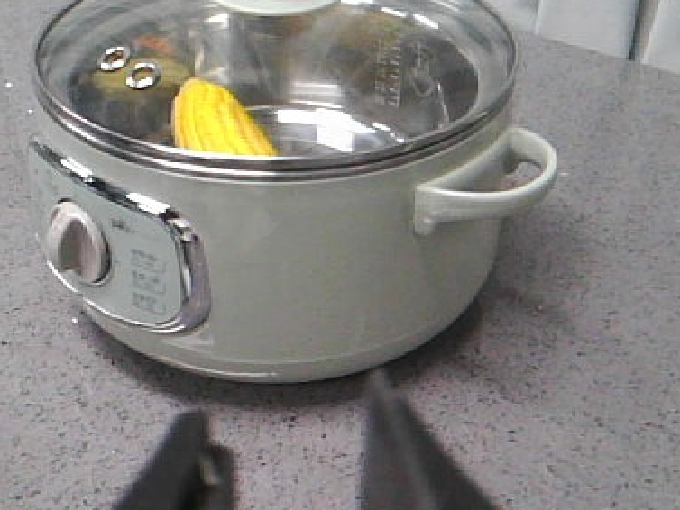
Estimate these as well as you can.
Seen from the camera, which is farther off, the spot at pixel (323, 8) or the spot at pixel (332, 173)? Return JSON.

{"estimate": "spot at pixel (323, 8)"}

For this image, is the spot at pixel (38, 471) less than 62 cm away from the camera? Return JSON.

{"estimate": true}

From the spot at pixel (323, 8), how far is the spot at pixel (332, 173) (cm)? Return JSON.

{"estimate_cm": 9.8}

